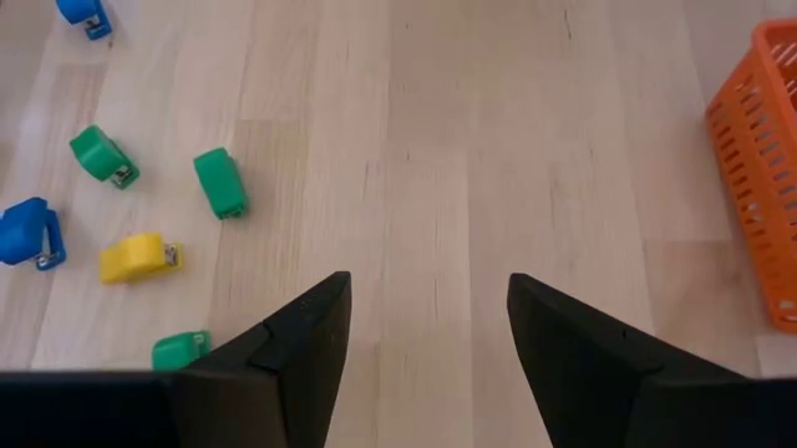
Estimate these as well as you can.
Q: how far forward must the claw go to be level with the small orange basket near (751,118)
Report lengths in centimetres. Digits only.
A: 10.6
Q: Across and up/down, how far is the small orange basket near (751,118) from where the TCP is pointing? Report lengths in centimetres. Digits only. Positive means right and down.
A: (+16.4, -3.5)
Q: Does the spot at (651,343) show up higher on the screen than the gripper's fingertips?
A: no
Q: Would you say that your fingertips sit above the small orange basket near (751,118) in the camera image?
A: no
